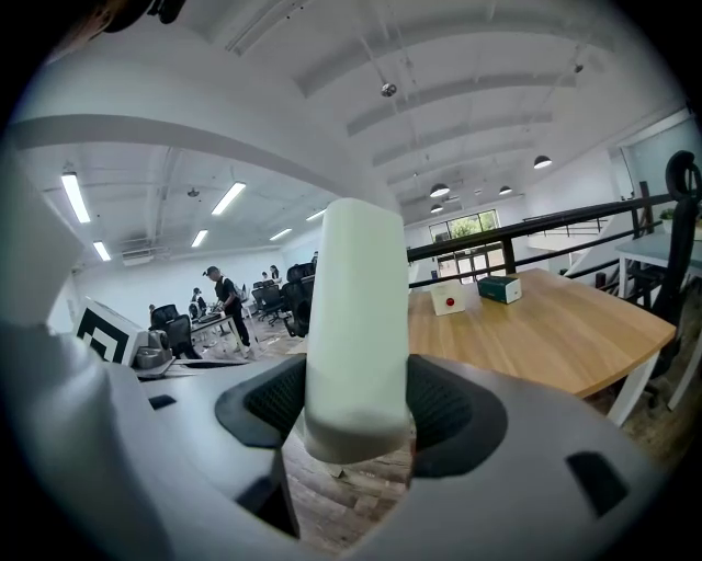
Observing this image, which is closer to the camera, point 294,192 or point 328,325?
point 328,325

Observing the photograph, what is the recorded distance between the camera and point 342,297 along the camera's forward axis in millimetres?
88

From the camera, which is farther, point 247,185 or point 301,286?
point 247,185

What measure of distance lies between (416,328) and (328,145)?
9.541ft

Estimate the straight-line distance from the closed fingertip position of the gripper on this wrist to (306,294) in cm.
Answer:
152.8

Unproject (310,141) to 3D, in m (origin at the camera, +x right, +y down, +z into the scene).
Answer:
(-0.562, -1.812, 1.814)

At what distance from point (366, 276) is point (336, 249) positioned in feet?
0.081

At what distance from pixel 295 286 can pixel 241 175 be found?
10.478ft

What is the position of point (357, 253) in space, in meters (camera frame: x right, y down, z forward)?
(0.002, -0.014, 0.097)

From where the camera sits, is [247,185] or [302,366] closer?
[302,366]

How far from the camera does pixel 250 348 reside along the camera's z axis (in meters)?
2.889

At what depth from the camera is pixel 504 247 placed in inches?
31.32

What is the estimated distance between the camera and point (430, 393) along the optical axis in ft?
0.211

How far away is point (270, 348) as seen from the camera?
272.7cm

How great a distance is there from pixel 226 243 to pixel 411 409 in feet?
22.178

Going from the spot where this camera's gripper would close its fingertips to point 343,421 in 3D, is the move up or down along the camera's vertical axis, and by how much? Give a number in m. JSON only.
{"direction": "down", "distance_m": 0.022}

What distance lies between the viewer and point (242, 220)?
454.4cm

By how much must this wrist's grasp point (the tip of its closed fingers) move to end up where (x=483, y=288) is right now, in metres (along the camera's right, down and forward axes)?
(0.550, -0.006, 0.482)

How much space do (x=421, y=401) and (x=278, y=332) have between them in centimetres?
416.2

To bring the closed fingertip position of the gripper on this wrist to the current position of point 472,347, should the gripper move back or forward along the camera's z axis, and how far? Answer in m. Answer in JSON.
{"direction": "forward", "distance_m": 0.246}

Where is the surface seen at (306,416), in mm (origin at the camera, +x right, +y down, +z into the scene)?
(-26, 79, 76)

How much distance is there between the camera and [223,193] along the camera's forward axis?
3.136m

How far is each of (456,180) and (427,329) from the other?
6280mm

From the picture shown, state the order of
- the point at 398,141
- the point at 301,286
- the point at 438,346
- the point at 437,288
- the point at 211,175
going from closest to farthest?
the point at 438,346, the point at 437,288, the point at 301,286, the point at 211,175, the point at 398,141

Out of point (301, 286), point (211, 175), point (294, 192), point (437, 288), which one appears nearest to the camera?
point (437, 288)

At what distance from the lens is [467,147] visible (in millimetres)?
3171

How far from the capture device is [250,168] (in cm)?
279.9
